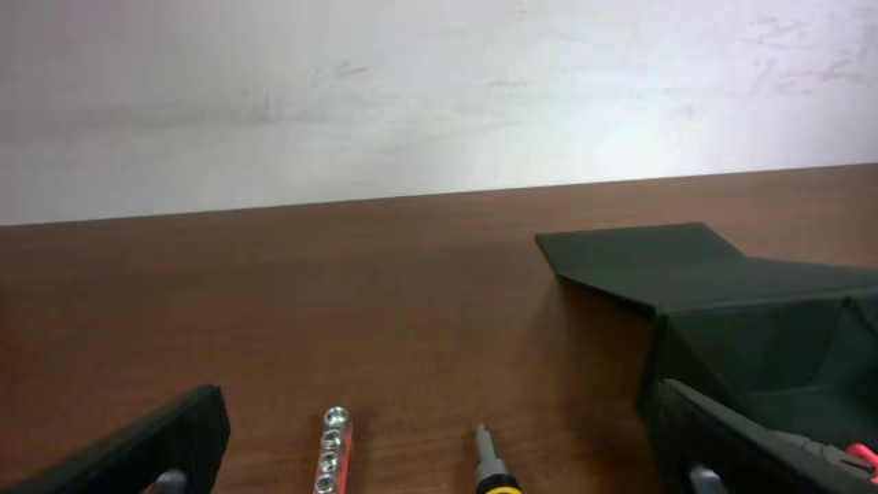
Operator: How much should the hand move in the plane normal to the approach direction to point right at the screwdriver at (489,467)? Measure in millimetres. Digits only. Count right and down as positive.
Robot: 28, 144
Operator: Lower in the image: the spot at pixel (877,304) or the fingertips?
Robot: the fingertips
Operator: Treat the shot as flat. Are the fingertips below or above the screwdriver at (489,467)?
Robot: above
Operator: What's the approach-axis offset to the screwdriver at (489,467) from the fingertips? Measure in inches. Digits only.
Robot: 3.8
